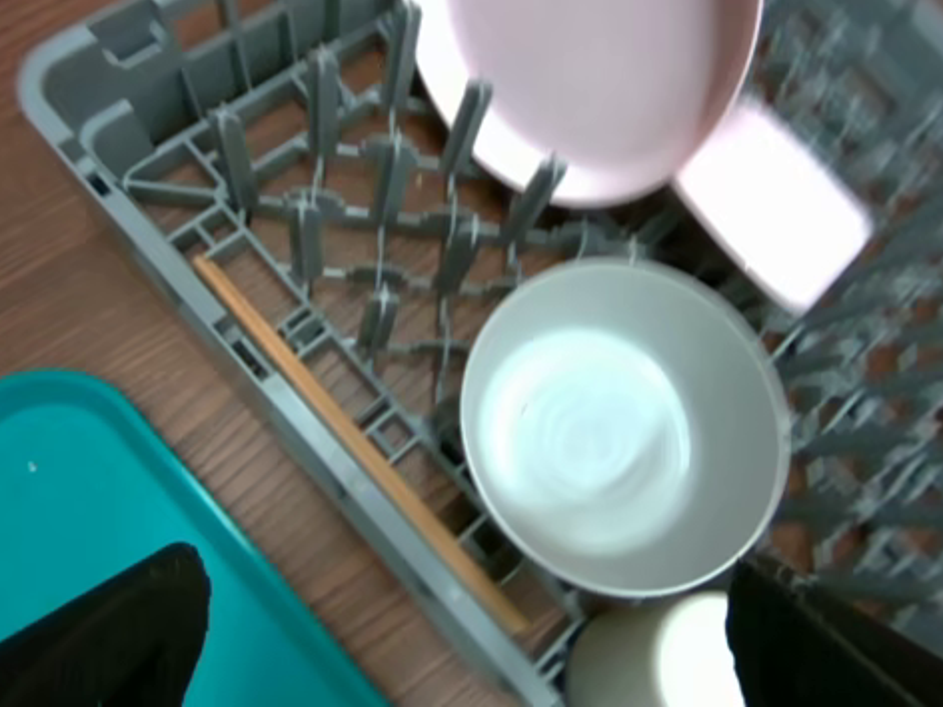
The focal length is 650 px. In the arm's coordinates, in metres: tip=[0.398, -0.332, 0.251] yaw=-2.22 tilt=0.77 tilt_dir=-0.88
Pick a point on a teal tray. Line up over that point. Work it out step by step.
Teal tray: at (36, 490)
Where the gripper would land: (361, 551)
Gap right in the picture ≈ -0.155 m
Gap up in the picture ≈ 0.027 m
Picture right, in the arm's axes = (cos(yaw), sin(yaw)) = (cos(-2.22), sin(-2.22)) = (-0.605, -0.797)
Picture up, in the arm's axes = (-sin(yaw), cos(yaw)) = (0.797, -0.605)
Move = gap right * picture right + gap up * picture up = -0.155 * (-0.605, -0.797) + 0.027 * (0.797, -0.605) = (0.115, 0.107) m
Target = tip + move = (0.398, -0.332) + (0.115, 0.107) = (0.513, -0.225) m
Length of the move = sqrt(0.115^2 + 0.107^2) = 0.157 m
Lined up before the move (within 0.02 m)? 0.157 >= 0.02, so no
